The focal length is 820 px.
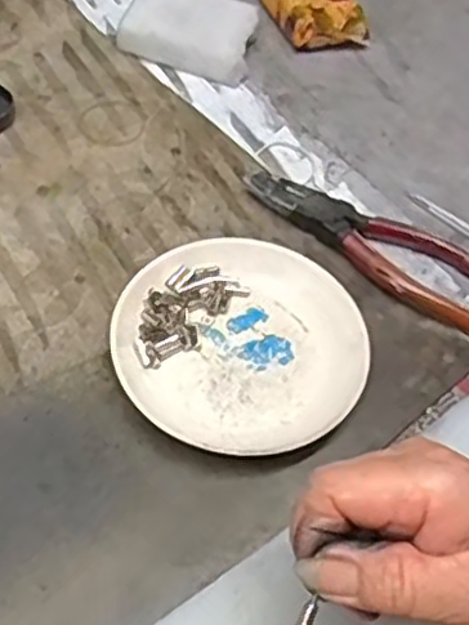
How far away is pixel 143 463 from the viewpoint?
36.9 cm

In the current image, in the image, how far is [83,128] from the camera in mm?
484

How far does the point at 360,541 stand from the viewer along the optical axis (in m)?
0.27

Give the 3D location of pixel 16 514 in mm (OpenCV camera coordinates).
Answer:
(-93, 87, 346)

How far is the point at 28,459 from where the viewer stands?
0.36m

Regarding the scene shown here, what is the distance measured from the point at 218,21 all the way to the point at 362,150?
12.3cm

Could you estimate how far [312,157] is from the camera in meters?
0.49

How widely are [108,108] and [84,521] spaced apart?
259mm

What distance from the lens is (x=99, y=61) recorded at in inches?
20.42

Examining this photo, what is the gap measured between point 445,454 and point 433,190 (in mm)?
255

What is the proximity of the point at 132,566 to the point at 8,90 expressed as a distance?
0.964 feet

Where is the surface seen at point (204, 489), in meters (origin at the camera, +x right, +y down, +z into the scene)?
(-0.014, 0.079, 0.367)

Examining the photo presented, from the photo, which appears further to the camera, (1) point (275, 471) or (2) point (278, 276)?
(2) point (278, 276)

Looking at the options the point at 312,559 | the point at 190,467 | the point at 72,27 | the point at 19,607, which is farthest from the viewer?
the point at 72,27

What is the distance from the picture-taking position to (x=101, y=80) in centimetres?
50.9

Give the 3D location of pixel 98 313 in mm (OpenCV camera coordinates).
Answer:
(-68, 1, 409)

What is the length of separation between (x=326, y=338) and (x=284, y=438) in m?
0.06

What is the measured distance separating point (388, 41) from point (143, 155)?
0.20m

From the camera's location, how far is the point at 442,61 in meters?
0.56

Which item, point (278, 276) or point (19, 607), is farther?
point (278, 276)

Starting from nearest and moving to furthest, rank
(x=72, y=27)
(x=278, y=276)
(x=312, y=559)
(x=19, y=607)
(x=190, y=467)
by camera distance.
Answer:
(x=312, y=559) < (x=19, y=607) < (x=190, y=467) < (x=278, y=276) < (x=72, y=27)

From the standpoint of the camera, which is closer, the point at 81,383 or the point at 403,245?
the point at 81,383

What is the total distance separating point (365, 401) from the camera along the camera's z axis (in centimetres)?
39.6
